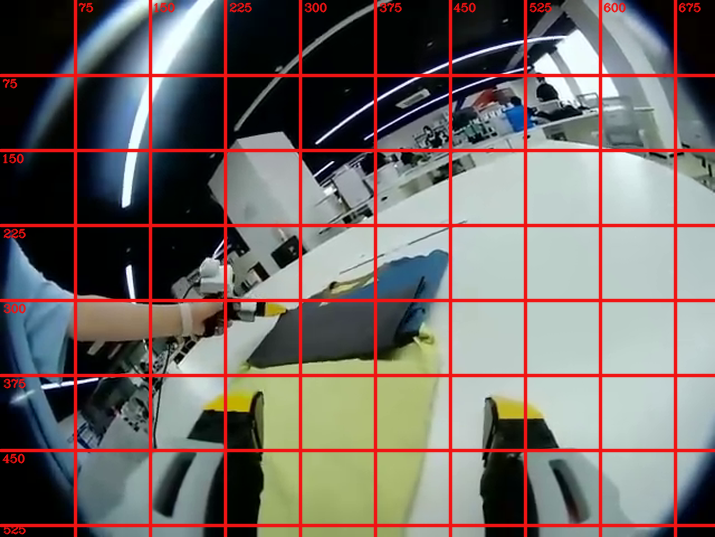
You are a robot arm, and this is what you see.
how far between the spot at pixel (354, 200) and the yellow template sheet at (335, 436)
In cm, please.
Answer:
249
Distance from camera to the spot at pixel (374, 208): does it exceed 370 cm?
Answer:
no
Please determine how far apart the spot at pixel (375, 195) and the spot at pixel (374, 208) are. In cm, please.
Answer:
15
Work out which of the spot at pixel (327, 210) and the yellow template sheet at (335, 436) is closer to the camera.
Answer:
yellow template sheet at (335, 436)
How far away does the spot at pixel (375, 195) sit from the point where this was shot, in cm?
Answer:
230
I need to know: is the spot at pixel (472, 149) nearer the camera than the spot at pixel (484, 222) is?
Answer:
no
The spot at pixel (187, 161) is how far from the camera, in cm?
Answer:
205
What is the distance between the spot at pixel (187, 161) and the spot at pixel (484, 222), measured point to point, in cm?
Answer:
348
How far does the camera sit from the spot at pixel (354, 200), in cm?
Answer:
241
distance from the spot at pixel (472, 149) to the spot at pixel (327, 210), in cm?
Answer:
171
